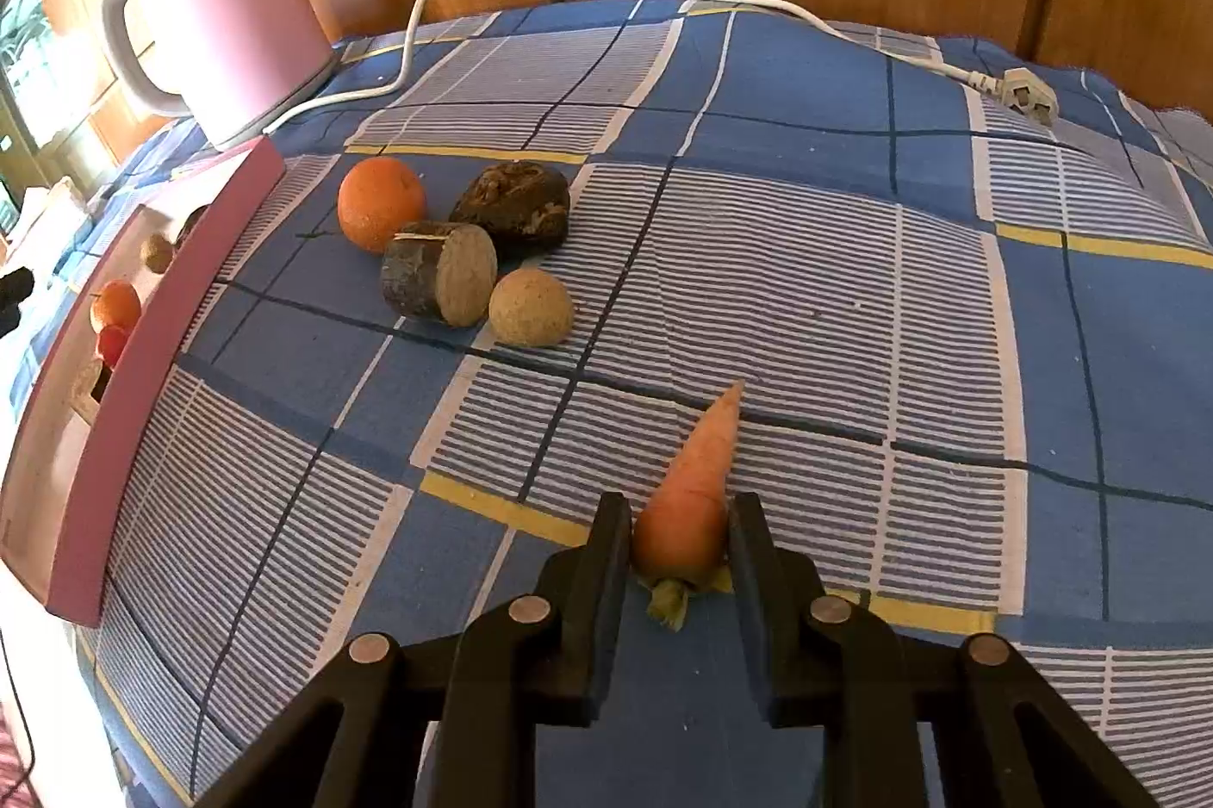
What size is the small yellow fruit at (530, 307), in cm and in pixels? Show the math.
True size ≈ 2.7 cm
Endpoints: (488, 307), (574, 307)
Size in the image = 574 − 488 = 86 px
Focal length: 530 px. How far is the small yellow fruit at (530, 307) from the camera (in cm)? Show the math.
Depth = focal length × true size ÷ size in the image = 530 × 2.7 ÷ 86 = 16.6 cm
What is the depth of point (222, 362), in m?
0.172
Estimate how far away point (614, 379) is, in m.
0.160
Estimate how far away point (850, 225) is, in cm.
19.1
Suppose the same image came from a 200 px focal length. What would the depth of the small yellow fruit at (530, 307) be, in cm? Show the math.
Depth = focal length × true size ÷ size in the image = 200 × 2.7 ÷ 86 = 6.3 cm
